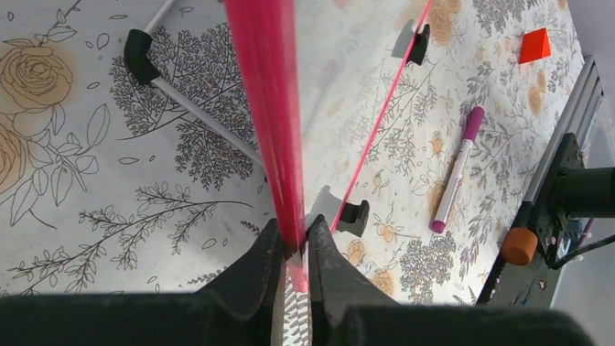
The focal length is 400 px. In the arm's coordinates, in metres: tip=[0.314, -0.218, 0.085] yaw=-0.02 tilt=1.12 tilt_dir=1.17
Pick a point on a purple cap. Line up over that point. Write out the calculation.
Purple cap: pixel (477, 113)
Going straight down, the gripper lands at: (207, 227)
Offset right in the picture ~ 0.279 m
Offset up in the picture ~ 0.113 m
Picture right, in the arm's axes = (cos(yaw), sin(yaw)) = (cos(-0.02), sin(-0.02)) = (1.000, -0.020)
Picture up, in the arm's axes = (-sin(yaw), cos(yaw)) = (0.020, 1.000)
Move = offset right * picture right + offset up * picture up = 0.279 * (1.000, -0.020) + 0.113 * (0.020, 1.000) = (0.281, 0.107) m
New position = tip + move = (0.314, -0.218) + (0.281, 0.107) = (0.595, -0.111) m
Distance to move = sqrt(0.281**2 + 0.107**2) = 0.301 m
Lined up already (within 0.02 m)? 0.301 >= 0.02, so no
